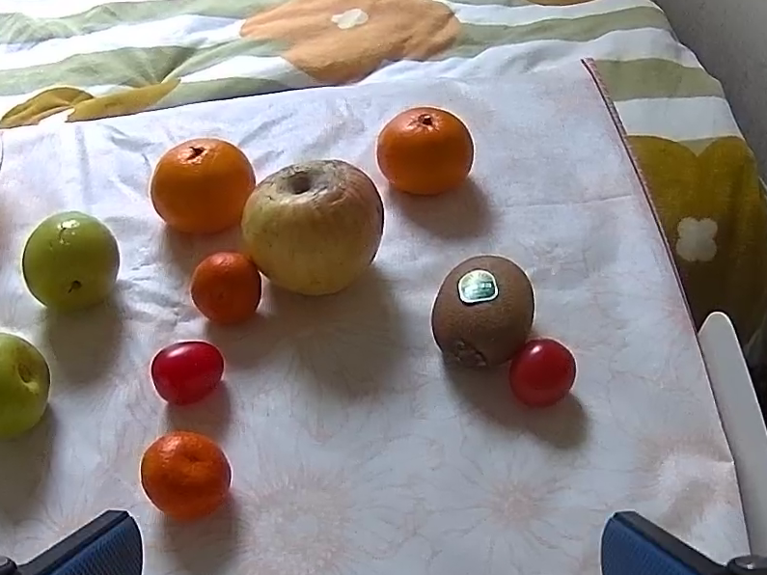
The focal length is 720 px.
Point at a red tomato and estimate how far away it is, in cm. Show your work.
Location: (188, 370)
Endpoints: (155, 387), (221, 354)
Size in the image = √((221 − 155)² + (387 − 354)²) = 74 px
Actual size ≈ 3.5 cm
Distance = focal length × actual size / size in the image = 720 × 3.5 / 74 = 34.1 cm
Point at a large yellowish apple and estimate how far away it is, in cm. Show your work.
Location: (311, 227)
Endpoints: (241, 227), (382, 227)
Size in the image = 382 − 241 = 141 px
Actual size ≈ 7.0 cm
Distance = focal length × actual size / size in the image = 720 × 7.0 / 141 = 35.7 cm
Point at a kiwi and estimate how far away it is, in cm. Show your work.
Location: (482, 310)
Endpoints: (432, 311), (534, 311)
Size in the image = 534 − 432 = 102 px
Actual size ≈ 4.8 cm
Distance = focal length × actual size / size in the image = 720 × 4.8 / 102 = 33.9 cm
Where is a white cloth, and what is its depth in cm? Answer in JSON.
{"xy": [402, 554], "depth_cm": 29.6}
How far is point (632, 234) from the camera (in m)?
0.397
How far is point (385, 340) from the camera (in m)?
0.364
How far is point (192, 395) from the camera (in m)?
0.332
